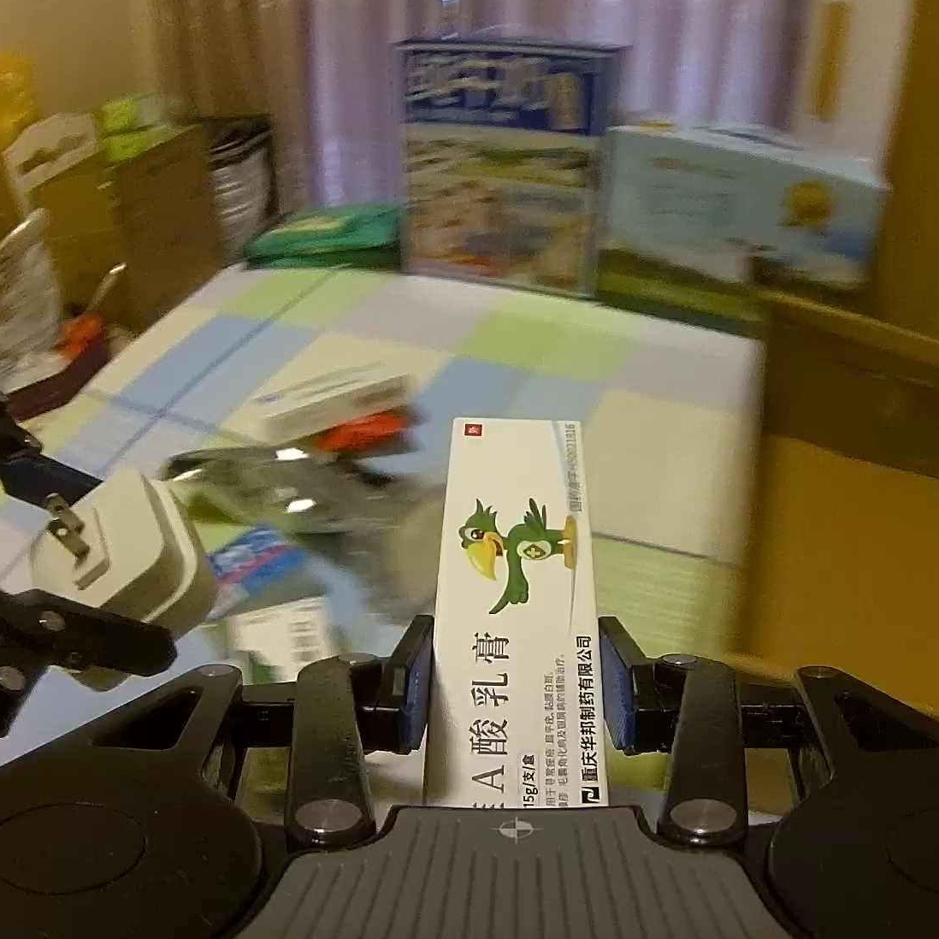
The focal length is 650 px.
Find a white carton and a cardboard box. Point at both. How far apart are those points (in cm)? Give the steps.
White carton: pixel (514, 733), depth ≈ 11.4 cm
Cardboard box: pixel (713, 212), depth ≈ 56.4 cm
Difference in the image plane ≈ 36.4 cm
Depth difference = 56.4 − 11.4 = 45.0 cm
Distance = √(difference in the image plane² + depth difference²) = √(36.4² + 45.0²) = 57.9 cm
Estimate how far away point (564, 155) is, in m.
0.574
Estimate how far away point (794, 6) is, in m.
1.009
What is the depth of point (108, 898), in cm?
4.0
